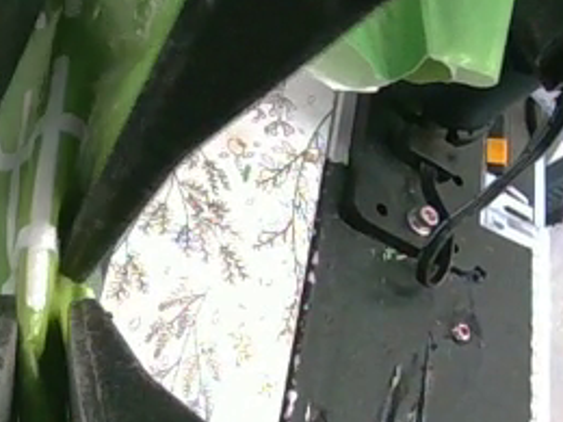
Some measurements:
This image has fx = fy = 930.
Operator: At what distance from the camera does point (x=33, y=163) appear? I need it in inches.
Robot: The distance between the lens and point (x=33, y=163) is 5.5 inches.
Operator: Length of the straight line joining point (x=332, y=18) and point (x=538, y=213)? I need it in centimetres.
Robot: The distance of point (x=332, y=18) from point (x=538, y=213) is about 44.4 centimetres.
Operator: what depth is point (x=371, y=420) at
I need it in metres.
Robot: Point (x=371, y=420) has a depth from the camera of 0.401 metres.
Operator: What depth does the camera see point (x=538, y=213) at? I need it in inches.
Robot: Point (x=538, y=213) has a depth from the camera of 20.6 inches.
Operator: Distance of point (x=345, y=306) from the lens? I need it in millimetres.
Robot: Point (x=345, y=306) sits 421 millimetres from the camera.
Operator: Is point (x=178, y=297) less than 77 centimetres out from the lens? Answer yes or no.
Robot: yes
